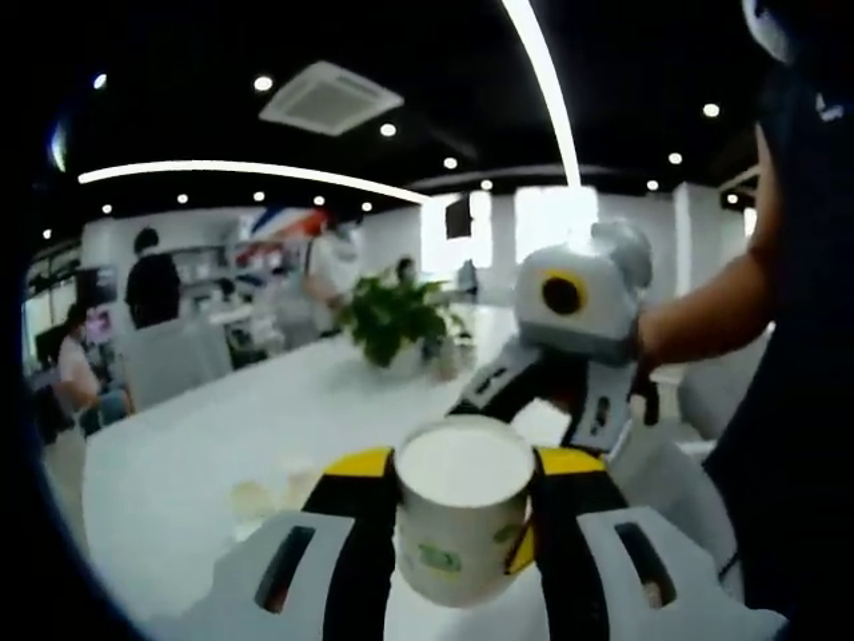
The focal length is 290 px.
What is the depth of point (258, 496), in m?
0.26
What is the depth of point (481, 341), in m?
1.22
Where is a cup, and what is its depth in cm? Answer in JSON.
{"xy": [463, 468], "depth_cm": 9.0}
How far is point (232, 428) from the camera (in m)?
0.52
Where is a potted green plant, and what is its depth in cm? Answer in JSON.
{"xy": [392, 317], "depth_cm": 74.8}
